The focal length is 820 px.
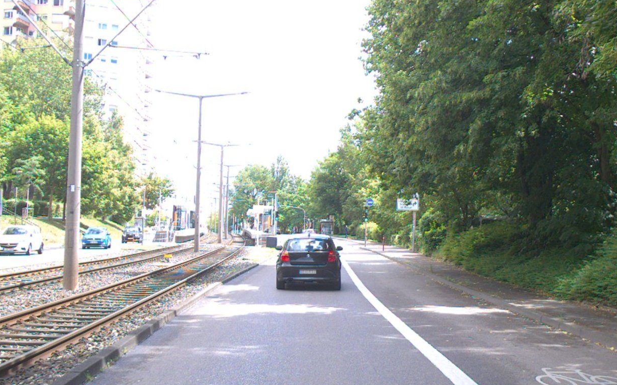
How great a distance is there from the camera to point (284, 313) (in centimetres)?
1511

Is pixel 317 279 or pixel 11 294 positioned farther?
pixel 317 279

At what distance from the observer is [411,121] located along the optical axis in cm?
2019

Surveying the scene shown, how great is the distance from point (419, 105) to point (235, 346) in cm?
1190

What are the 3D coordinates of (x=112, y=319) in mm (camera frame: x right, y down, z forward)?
(-3222, 1993, 13442)

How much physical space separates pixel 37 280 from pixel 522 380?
18.2 m

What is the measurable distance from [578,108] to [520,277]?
4630mm

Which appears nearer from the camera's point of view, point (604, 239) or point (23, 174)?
point (604, 239)

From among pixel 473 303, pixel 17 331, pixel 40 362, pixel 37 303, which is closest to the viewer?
pixel 40 362

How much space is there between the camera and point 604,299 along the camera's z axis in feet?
53.2

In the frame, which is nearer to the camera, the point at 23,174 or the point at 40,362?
the point at 40,362

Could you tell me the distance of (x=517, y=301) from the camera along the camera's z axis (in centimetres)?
1681

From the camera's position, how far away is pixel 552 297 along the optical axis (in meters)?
18.5

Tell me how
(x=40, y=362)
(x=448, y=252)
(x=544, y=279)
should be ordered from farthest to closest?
(x=448, y=252) → (x=544, y=279) → (x=40, y=362)

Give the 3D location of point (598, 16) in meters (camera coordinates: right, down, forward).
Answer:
(3.24, -1.88, 9.17)

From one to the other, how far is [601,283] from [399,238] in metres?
56.8

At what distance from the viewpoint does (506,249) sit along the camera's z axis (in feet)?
99.0

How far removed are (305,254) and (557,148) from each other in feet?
30.0

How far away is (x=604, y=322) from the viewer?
13126 mm

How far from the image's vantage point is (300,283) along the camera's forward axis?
20423 mm

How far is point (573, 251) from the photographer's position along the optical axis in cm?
2084

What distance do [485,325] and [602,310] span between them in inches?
113

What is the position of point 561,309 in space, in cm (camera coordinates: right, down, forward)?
(472, 209, 1506)
